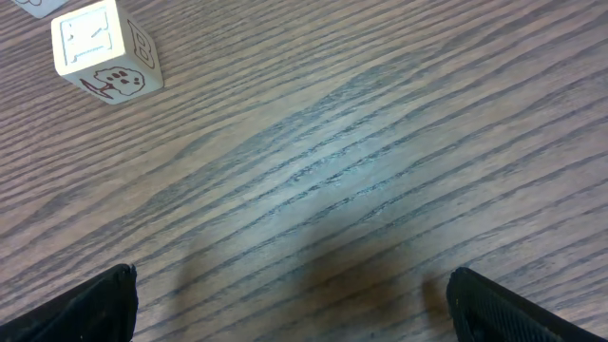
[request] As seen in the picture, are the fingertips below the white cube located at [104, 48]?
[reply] Yes.
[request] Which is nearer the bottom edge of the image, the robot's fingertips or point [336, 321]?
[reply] Point [336, 321] is nearer the bottom of the image than the robot's fingertips.
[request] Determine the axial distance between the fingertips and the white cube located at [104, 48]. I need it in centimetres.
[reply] The white cube located at [104, 48] is 6.3 centimetres ahead.
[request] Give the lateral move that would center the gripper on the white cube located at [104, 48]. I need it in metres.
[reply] Approximately 0.081 metres to the left.
